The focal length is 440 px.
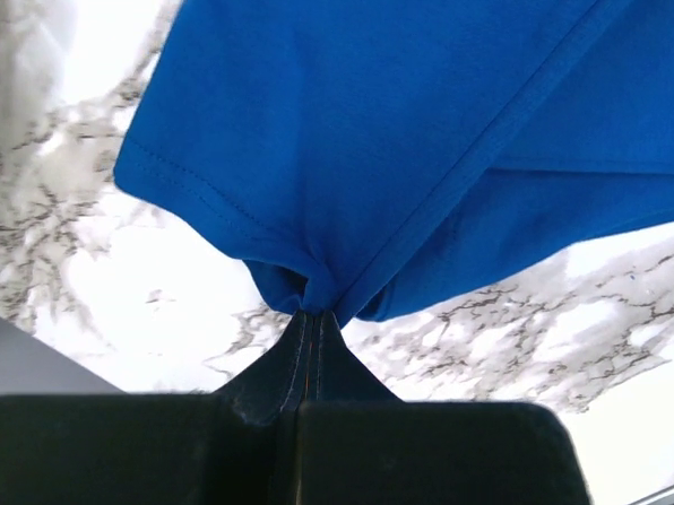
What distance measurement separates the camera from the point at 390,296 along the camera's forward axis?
0.182m

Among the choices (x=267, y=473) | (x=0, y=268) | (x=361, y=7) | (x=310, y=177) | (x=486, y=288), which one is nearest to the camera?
(x=267, y=473)

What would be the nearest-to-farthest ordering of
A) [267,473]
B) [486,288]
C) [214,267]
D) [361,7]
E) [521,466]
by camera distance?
[521,466]
[267,473]
[361,7]
[486,288]
[214,267]

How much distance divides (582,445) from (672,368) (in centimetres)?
6.1

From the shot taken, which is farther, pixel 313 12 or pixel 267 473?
pixel 313 12

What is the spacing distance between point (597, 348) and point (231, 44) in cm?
19.8

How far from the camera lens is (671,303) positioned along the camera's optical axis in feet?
0.592

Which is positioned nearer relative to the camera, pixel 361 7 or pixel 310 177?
pixel 361 7

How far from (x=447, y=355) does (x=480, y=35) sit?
0.462 feet

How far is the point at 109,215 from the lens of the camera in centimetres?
21.5

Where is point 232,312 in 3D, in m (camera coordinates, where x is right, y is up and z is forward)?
(-0.054, -0.031, 0.229)

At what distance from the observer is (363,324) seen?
0.708 ft

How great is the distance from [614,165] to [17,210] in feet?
0.881

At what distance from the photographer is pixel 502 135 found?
0.149 metres

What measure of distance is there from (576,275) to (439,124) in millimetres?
89

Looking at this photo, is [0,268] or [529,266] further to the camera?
[0,268]

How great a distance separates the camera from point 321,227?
172 millimetres

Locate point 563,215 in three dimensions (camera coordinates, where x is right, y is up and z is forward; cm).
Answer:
(8.2, 1.4, 16.1)

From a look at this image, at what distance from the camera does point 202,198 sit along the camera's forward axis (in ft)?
0.602

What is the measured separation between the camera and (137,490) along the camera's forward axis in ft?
0.095

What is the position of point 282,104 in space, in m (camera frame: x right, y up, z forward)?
(-0.020, 0.054, 0.163)

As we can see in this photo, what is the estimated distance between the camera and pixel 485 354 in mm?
210

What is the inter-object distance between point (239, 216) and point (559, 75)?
4.92 inches
